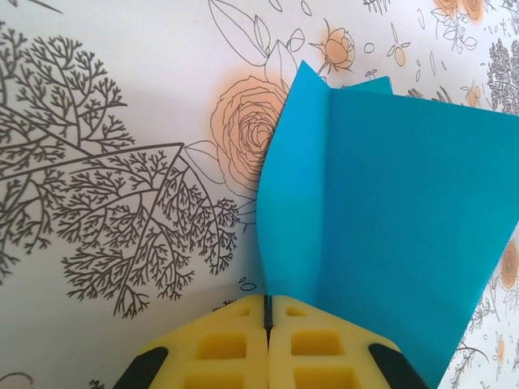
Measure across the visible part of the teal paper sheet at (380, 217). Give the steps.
Actual size ≈ 6.9 cm
Endpoints: (262, 174), (496, 260)
Apparent size = √((496 - 262)² + (260 - 174)²) = 249 px
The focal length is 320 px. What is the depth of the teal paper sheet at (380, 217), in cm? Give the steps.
Distance = focal length · actual size / apparent size = 320 · 6.9 / 249 = 8.9 cm
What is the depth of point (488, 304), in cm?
22.7
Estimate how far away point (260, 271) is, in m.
0.106
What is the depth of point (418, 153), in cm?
9.0
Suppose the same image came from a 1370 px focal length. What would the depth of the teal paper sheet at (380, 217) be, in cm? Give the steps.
Distance = focal length · actual size / apparent size = 1370 · 6.9 / 249 = 38.0 cm
